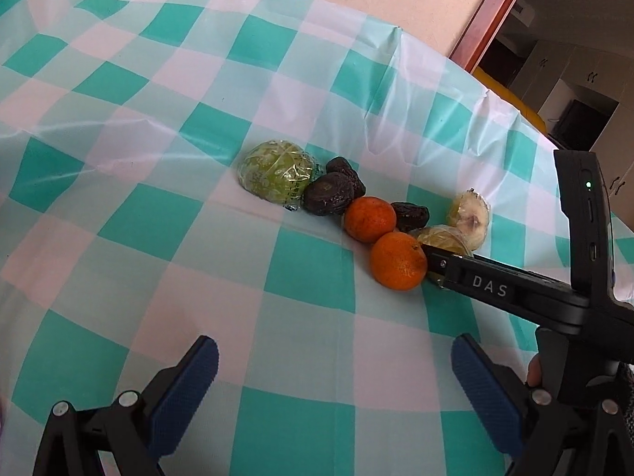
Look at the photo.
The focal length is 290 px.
Query: Reading this image like a line of English text, which would you reach first, the plastic-wrapped green cabbage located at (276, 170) or the orange located at (397, 256)?
Result: the plastic-wrapped green cabbage
Query: A list of the two items meant to run from left to right was accidentally written right to left. Which item heads that mistaken list, the plastic-wrapped green cabbage or the orange located at (397, 256)?
Result: the orange
